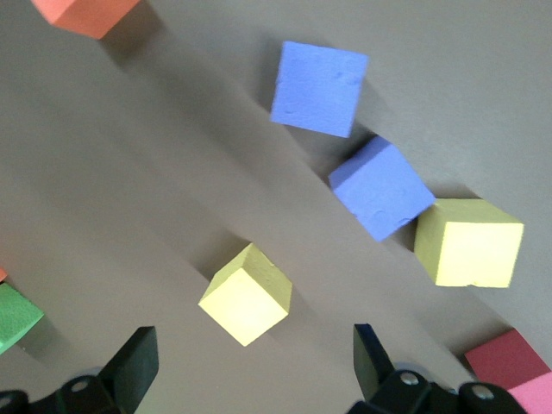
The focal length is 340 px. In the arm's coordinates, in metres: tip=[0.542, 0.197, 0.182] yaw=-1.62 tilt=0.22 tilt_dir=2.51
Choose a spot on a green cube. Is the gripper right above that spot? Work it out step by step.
Green cube: pixel (20, 315)
Where the gripper would land: (287, 213)
Error right in the image: about -0.315 m
Error up in the image: about -0.127 m
Image right, in the arm's axes = (cos(yaw), sin(yaw)) = (cos(-1.62), sin(-1.62)) = (-0.049, -0.999)
Image up, in the arm's axes = (-sin(yaw), cos(yaw)) = (0.999, -0.049)
Move = error right * image right + error up * image up = -0.315 * (-0.049, -0.999) + (-0.127) * (0.999, -0.049) = (-0.111, 0.321) m
New position = tip + move = (0.542, 0.197) + (-0.111, 0.321) = (0.431, 0.518) m
Distance to move = sqrt((-0.111)^2 + 0.321^2) = 0.340 m
Lined up (within 0.02 m)? 0.340 >= 0.02, so no
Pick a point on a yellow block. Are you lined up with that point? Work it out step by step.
Yellow block: pixel (247, 295)
Where the gripper would land: (287, 213)
Error right in the image: about -0.031 m
Error up in the image: about -0.060 m
Image right, in the arm's axes = (cos(yaw), sin(yaw)) = (cos(-1.62), sin(-1.62)) = (-0.049, -0.999)
Image up, in the arm's axes = (-sin(yaw), cos(yaw)) = (0.999, -0.049)
Move = error right * image right + error up * image up = -0.031 * (-0.049, -0.999) + (-0.060) * (0.999, -0.049) = (-0.058, 0.034) m
New position = tip + move = (0.542, 0.197) + (-0.058, 0.034) = (0.484, 0.231) m
Distance to move = sqrt((-0.058)^2 + 0.034^2) = 0.067 m
Lined up (within 0.02 m)? 0.067 >= 0.02, so no
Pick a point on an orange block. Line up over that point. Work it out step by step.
Orange block: pixel (89, 17)
Where the gripper would land: (287, 213)
Error right in the image: about -0.158 m
Error up in the image: about 0.176 m
Image right, in the arm's axes = (cos(yaw), sin(yaw)) = (cos(-1.62), sin(-1.62)) = (-0.049, -0.999)
Image up, in the arm's axes = (-sin(yaw), cos(yaw)) = (0.999, -0.049)
Move = error right * image right + error up * image up = -0.158 * (-0.049, -0.999) + 0.176 * (0.999, -0.049) = (0.184, 0.149) m
New position = tip + move = (0.542, 0.197) + (0.184, 0.149) = (0.726, 0.346) m
Distance to move = sqrt(0.184^2 + 0.149^2) = 0.237 m
Lined up to begin with (within 0.02 m)? 0.237 >= 0.02, so no
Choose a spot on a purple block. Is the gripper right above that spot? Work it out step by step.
Purple block: pixel (376, 185)
Where the gripper would land: (287, 213)
Error right in the image: about 0.076 m
Error up in the image: about 0.044 m
Image right, in the arm's axes = (cos(yaw), sin(yaw)) = (cos(-1.62), sin(-1.62)) = (-0.049, -0.999)
Image up, in the arm's axes = (-sin(yaw), cos(yaw)) = (0.999, -0.049)
Move = error right * image right + error up * image up = 0.076 * (-0.049, -0.999) + 0.044 * (0.999, -0.049) = (0.040, -0.078) m
New position = tip + move = (0.542, 0.197) + (0.040, -0.078) = (0.582, 0.119) m
Distance to move = sqrt(0.040^2 + (-0.078)^2) = 0.088 m
Lined up (within 0.02 m)? 0.088 >= 0.02, so no
